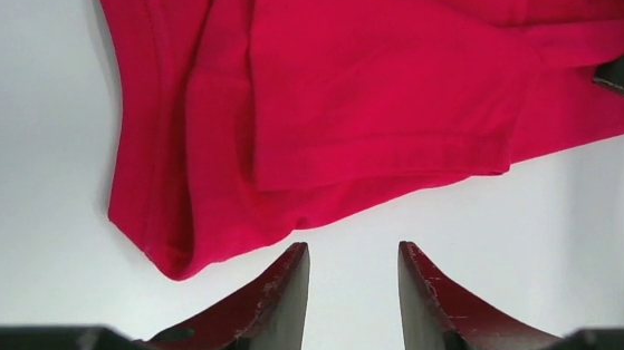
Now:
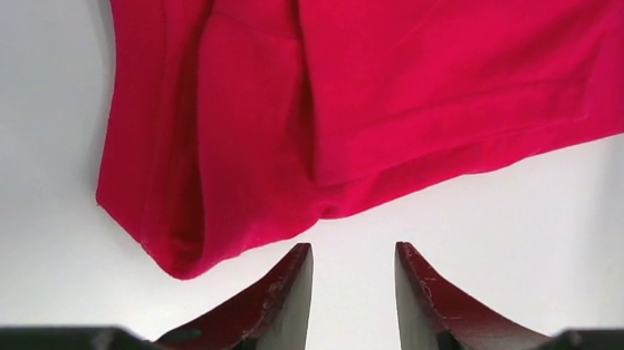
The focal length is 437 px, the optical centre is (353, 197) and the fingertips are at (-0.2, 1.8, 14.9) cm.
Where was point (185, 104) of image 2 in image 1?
[176, 137]
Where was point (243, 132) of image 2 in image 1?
[224, 157]
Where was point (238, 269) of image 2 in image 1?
[226, 272]
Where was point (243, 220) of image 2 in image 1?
[228, 230]
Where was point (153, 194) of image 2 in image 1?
[153, 210]
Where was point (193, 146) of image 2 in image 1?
[184, 171]
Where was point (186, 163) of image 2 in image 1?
[179, 185]
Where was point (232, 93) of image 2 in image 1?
[213, 126]
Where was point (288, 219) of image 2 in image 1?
[268, 229]
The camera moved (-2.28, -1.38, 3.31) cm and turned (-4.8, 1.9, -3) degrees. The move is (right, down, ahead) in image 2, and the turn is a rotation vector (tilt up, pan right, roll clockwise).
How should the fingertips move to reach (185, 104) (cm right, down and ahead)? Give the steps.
Same point in image 1: (176, 137)
Lens distortion: small
Corrected for the turn = (176, 137) rotated by (4.8, -1.9, 3) degrees = (160, 88)
Parallax in x = 160 - 185 = -25 px
Pixels from centre = 160 - 353 = -193 px
Depth = (focal length × move right - pixels from centre × move ahead) / parallax = (437 × (-2.28) - (-193) × 3.31) / (-25) = (-996.36 - (-638.83)) / (-25) = -357.53 / (-25) = 14.3 cm
Right of the camera = (x - centre x) × depth / focal length = (185 - 353) × 14.3 / 437 = -5.5 cm
Down from the camera = (y - centre y) × depth / focal length = (104 - 197) × 14.3 / 437 = -3.0 cm
From the fingertips = (right, down, depth) - fingertips = (-5.5, -3.0, 14.3) - (-0.2, 1.8, 14.9) = (-5.3, -4.8, -0.6) cm
Between the fingers? no
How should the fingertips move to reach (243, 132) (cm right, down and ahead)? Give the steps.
Same point in image 1: (224, 157)
Lens distortion: small
Corrected for the turn = (224, 157) rotated by (4.8, -1.9, 3) degrees = (210, 112)
Parallax in x = 210 - 243 = -33 px
Pixels from centre = 210 - 353 = -143 px
Depth = (focal length × move right - pixels from centre × move ahead) / parallax = (437 × (-2.28) - (-143) × 3.31) / (-33) = (-996.36 - (-473.33)) / (-33) = -523.03 / (-33) = 15.8 cm
Right of the camera = (x - centre x) × depth / focal length = (243 - 353) × 15.8 / 437 = -4.0 cm
Down from the camera = (y - centre y) × depth / focal length = (132 - 197) × 15.8 / 437 = -2.4 cm
From the fingertips = (right, down, depth) - fingertips = (-4.0, -2.4, 15.8) - (-0.2, 1.8, 14.9) = (-3.8, -4.2, 0.9) cm
Between the fingers? no
